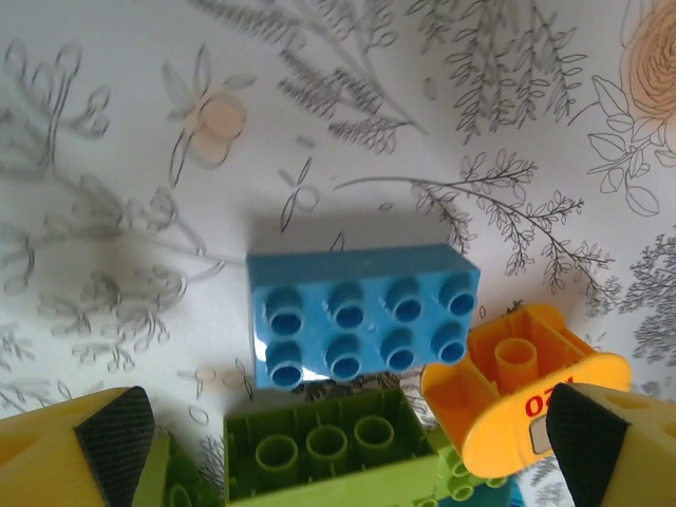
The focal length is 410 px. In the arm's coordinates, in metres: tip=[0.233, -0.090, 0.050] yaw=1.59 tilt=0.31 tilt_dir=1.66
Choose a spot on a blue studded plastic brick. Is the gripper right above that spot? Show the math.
Blue studded plastic brick: at (339, 316)
Going straight down, the gripper lands at: (328, 357)
Error right in the image ~ 0.004 m
Error up in the image ~ 0.012 m
Image right, in the arm's axes = (cos(yaw), sin(yaw)) = (cos(1.59), sin(1.59)) = (-0.019, 1.000)
Image up, in the arm's axes = (-sin(yaw), cos(yaw)) = (-1.000, -0.019)
Move = error right * image right + error up * image up = 0.004 * (-0.019, 1.000) + 0.012 * (-1.000, -0.019) = (-0.012, 0.004) m
New position = tip + move = (0.233, -0.090) + (-0.012, 0.004) = (0.221, -0.086) m
Distance to move = sqrt((-0.012)**2 + 0.004**2) = 0.013 m
Lined up (within 0.02 m)? 0.013 < 0.02, so yes
